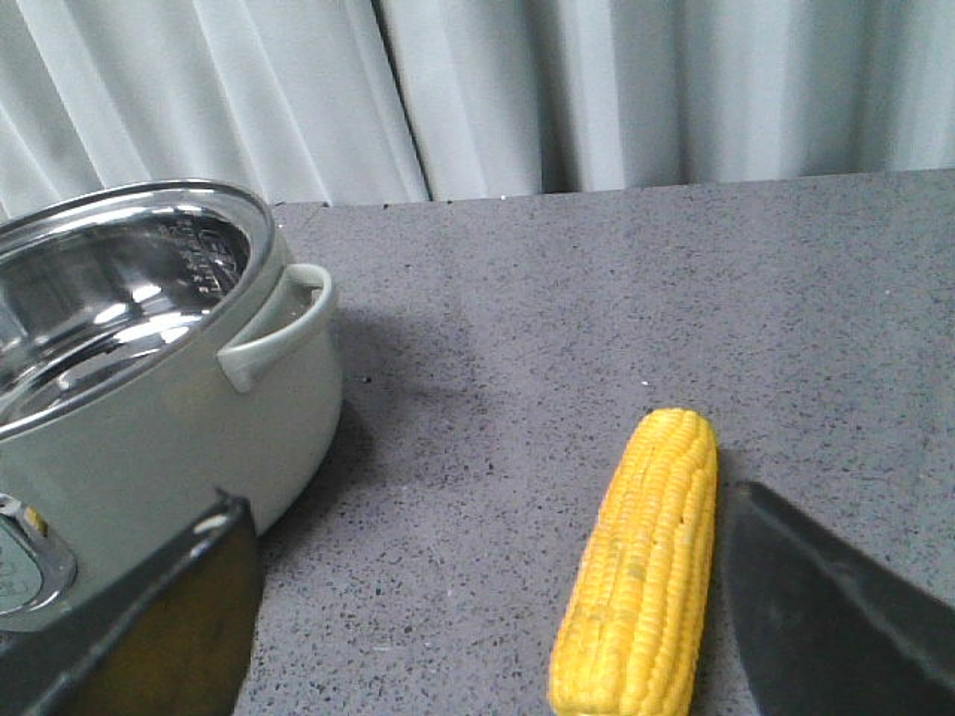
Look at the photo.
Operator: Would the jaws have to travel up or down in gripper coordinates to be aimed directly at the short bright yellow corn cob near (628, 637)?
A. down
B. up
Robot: A. down
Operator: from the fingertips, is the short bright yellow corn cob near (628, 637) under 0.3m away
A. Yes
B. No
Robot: A. Yes
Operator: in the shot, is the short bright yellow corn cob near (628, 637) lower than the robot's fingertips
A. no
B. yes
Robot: B. yes
